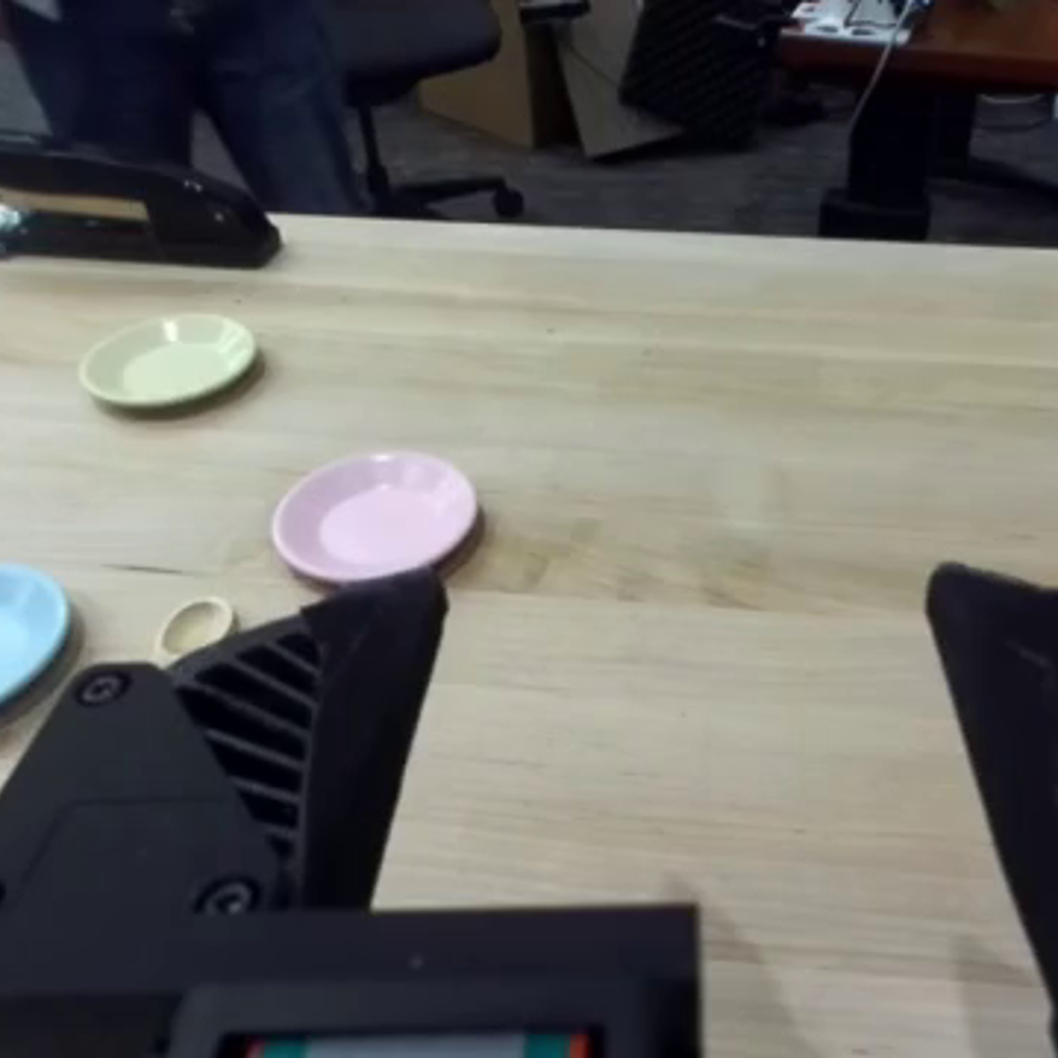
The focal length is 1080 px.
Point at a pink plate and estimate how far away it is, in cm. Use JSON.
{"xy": [374, 518], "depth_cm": 43.0}
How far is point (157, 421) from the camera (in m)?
0.490
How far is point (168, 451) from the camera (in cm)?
47.2
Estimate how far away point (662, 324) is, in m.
0.561
